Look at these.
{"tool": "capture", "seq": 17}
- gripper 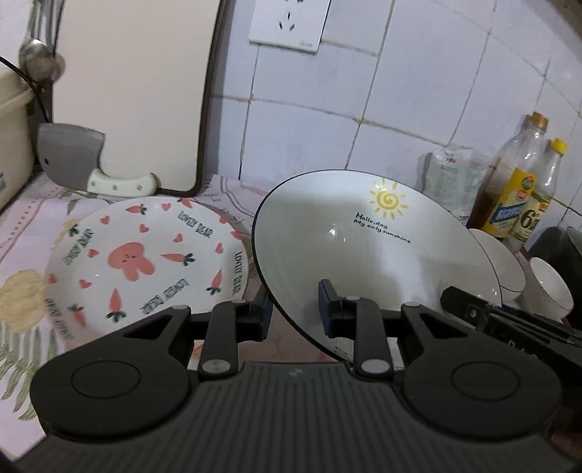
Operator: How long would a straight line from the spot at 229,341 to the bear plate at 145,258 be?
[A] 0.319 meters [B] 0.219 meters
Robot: B
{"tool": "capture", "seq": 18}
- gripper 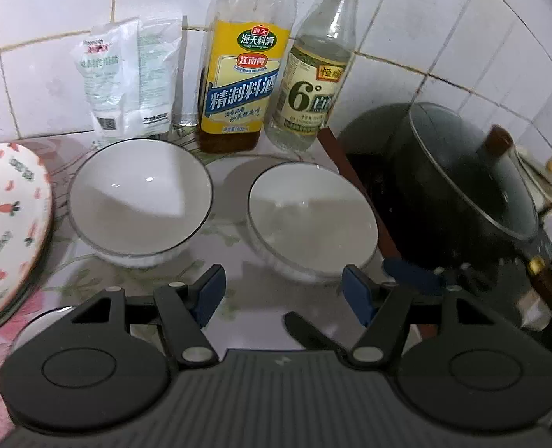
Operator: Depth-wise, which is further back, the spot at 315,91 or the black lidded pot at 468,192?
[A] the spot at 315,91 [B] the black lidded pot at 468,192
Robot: A
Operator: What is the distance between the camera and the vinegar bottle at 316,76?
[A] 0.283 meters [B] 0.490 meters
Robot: A
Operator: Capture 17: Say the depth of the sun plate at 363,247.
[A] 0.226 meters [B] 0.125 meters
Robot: A
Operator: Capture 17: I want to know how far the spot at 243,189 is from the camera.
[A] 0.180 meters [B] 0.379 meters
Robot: B
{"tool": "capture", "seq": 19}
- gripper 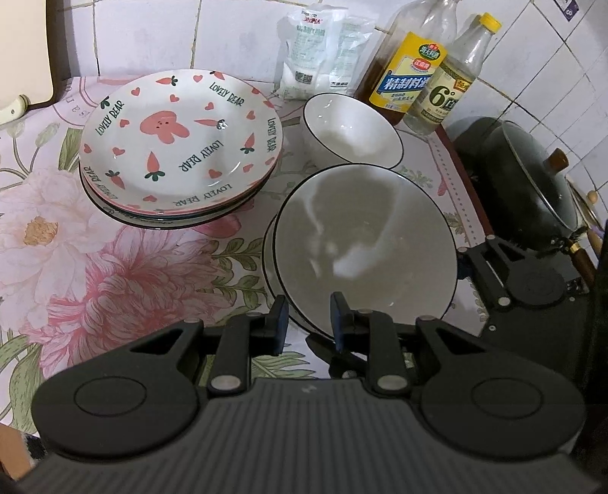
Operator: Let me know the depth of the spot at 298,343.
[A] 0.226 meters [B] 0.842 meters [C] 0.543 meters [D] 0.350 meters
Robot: A
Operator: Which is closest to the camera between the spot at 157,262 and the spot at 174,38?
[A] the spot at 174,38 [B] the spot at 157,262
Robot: B
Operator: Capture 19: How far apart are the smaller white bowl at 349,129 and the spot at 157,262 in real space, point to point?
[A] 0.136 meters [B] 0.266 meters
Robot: B
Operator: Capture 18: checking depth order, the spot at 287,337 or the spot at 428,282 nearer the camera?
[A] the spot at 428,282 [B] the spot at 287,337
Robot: A
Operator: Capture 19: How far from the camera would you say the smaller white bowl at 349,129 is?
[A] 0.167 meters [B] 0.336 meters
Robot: B
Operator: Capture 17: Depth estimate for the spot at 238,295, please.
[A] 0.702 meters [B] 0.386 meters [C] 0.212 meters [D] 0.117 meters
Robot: C
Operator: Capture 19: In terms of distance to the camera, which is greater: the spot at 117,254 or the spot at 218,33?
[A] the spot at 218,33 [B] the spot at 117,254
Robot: A
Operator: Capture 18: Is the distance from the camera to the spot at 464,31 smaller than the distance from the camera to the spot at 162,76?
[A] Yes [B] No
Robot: B
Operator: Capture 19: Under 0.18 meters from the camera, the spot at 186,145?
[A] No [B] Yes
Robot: A
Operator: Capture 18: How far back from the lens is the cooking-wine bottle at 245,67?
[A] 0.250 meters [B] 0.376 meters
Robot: A
